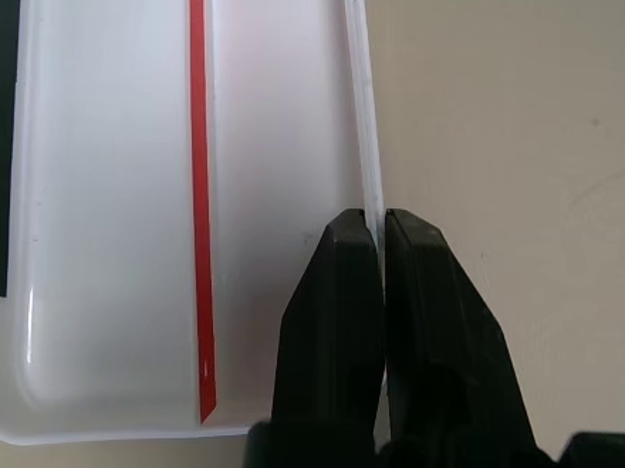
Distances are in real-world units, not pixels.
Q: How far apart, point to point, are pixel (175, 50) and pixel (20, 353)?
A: 7.4 cm
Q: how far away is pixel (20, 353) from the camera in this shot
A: 11.8 cm
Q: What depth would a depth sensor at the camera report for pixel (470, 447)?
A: 6.3 cm
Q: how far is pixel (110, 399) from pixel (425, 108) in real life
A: 9.3 cm
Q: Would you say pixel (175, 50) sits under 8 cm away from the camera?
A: no
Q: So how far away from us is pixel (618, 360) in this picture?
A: 11.3 cm
